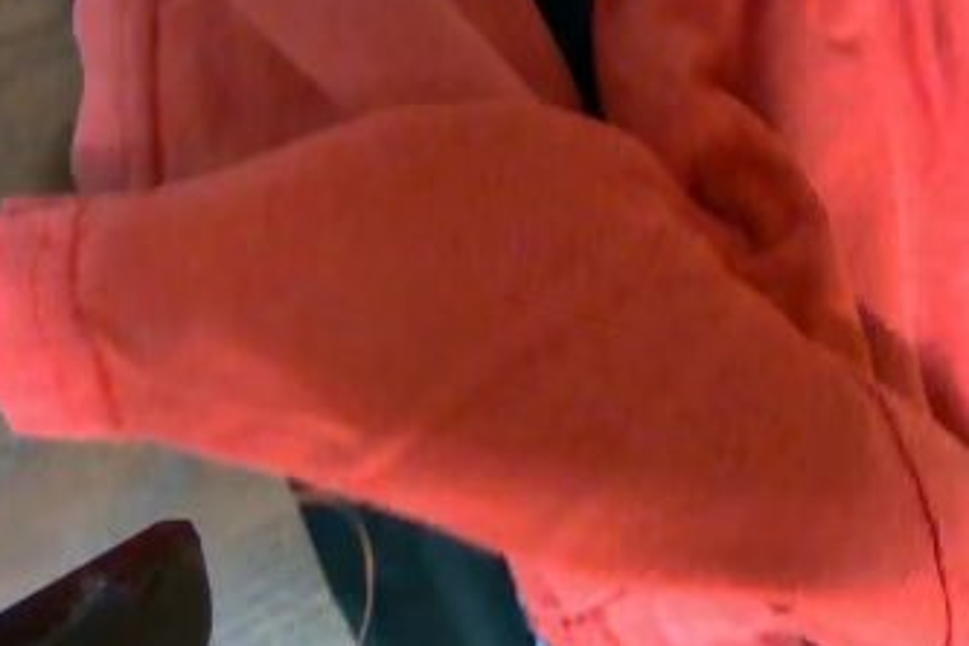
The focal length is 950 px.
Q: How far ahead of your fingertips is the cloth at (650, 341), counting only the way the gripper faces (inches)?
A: 1.3
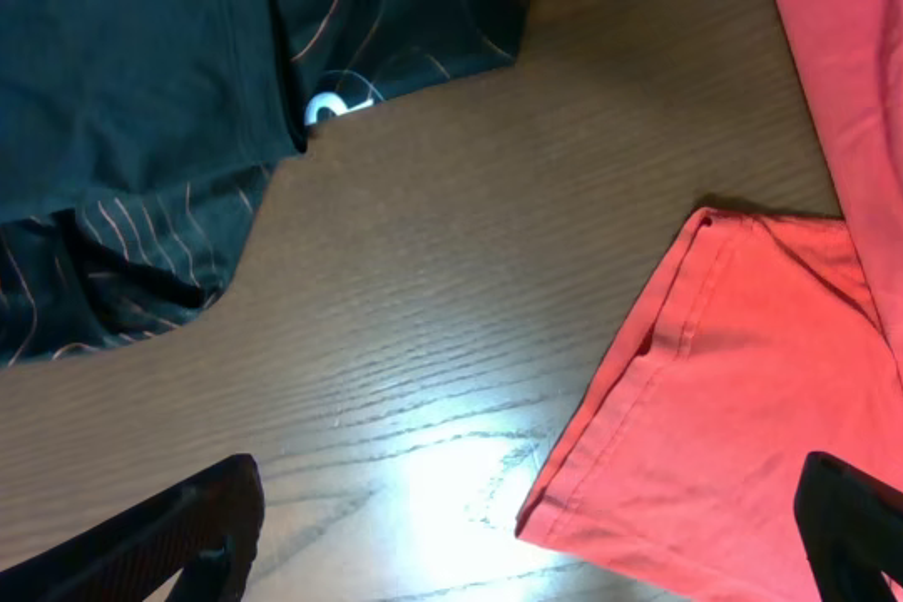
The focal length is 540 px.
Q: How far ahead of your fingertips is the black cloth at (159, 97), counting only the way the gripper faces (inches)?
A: 6.7
